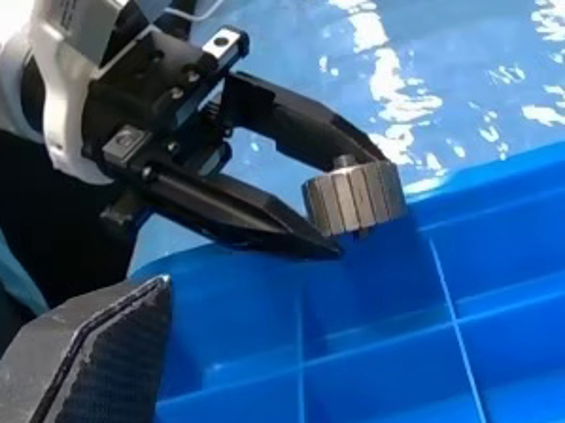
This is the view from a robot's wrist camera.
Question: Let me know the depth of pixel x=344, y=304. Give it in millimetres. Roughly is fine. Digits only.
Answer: 286

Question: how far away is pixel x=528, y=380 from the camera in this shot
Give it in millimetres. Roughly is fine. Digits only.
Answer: 240

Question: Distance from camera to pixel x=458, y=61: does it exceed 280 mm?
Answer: yep

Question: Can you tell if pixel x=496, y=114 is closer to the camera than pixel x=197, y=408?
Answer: nope

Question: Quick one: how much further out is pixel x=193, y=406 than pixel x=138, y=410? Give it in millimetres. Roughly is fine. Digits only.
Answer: 164

